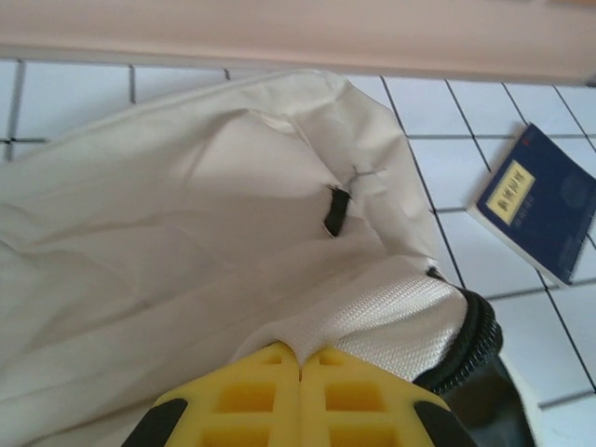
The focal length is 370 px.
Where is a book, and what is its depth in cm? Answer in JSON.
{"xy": [536, 202], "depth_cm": 42.5}
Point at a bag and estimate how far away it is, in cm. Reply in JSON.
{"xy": [169, 247], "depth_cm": 29.5}
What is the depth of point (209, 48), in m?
0.421
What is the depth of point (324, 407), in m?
0.063
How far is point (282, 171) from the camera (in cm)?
34.1
